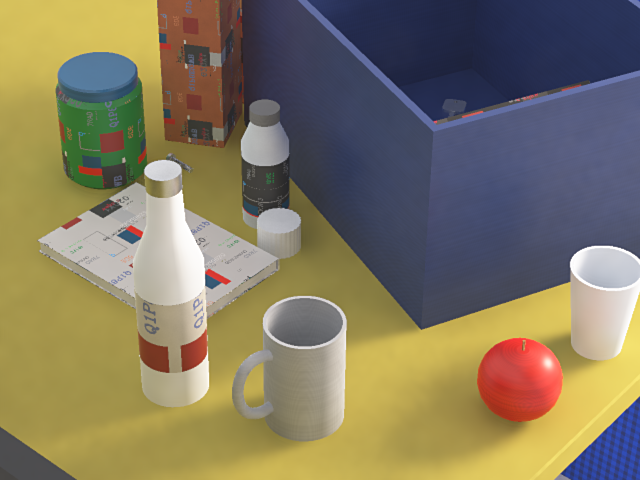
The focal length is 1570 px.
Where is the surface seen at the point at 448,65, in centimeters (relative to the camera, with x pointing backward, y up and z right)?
(-183.7, 20.4, 15.0)

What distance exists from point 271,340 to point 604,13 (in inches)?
20.91

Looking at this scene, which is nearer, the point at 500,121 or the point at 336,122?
the point at 500,121

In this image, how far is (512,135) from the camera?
4.546 feet

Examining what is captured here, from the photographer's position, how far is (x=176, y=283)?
4.268 ft

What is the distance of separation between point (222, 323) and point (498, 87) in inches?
20.32

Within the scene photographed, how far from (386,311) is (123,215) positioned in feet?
0.97

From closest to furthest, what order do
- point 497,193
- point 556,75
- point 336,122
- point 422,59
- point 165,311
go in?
1. point 165,311
2. point 497,193
3. point 336,122
4. point 556,75
5. point 422,59

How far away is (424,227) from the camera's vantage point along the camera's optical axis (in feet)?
4.61

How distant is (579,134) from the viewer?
56.07 inches

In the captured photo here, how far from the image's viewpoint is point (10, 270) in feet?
5.04

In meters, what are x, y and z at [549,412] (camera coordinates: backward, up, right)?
(-1.381, -0.152, 0.202)

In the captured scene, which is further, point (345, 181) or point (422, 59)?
point (422, 59)

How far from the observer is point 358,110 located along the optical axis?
1468mm

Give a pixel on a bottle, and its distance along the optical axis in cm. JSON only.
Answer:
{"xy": [170, 295], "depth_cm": 130.7}

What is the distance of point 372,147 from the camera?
4.794 ft

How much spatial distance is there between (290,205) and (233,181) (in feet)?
0.25

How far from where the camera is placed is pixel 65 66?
5.303ft
